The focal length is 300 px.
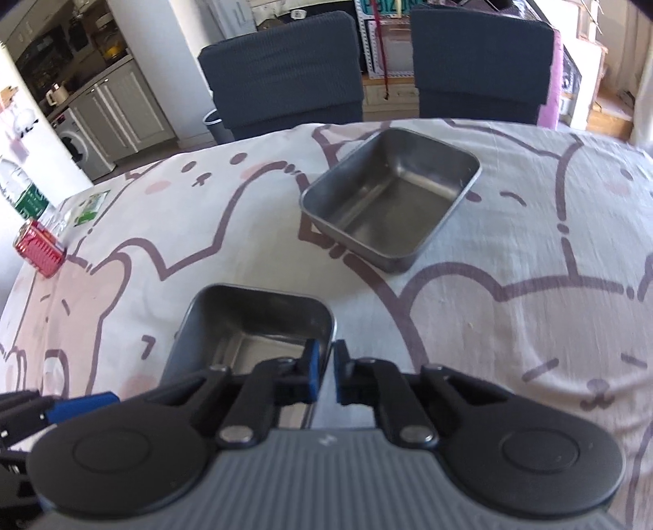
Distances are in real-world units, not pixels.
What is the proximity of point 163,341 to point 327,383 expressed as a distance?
0.512 ft

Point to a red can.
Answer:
(39, 253)

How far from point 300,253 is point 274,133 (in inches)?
8.71

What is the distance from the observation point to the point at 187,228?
31.9 cm

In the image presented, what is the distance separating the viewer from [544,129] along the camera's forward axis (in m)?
0.300

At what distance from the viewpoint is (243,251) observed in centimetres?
28.1

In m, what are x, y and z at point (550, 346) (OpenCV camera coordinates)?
(0.166, 0.052, 0.175)

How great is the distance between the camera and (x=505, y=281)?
0.211m

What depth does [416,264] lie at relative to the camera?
0.236m

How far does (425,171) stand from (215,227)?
0.736ft

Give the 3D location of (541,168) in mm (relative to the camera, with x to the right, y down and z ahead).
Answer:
(245, -123, 265)

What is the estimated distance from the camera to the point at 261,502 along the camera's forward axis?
1.52 inches

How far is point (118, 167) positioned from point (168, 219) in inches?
109.08

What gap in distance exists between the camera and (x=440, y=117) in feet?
2.481

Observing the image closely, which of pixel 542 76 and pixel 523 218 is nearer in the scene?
pixel 523 218

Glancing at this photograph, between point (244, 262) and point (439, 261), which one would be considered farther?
point (244, 262)

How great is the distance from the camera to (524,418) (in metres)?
0.054

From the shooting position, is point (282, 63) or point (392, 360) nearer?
point (392, 360)

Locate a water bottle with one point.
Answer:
(25, 196)
